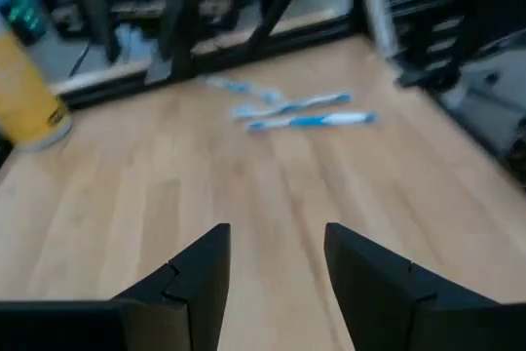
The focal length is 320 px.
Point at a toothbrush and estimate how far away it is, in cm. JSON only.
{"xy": [362, 117], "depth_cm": 44.3}
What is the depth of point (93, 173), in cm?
49.8
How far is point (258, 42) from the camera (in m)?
0.63
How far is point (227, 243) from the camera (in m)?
0.10
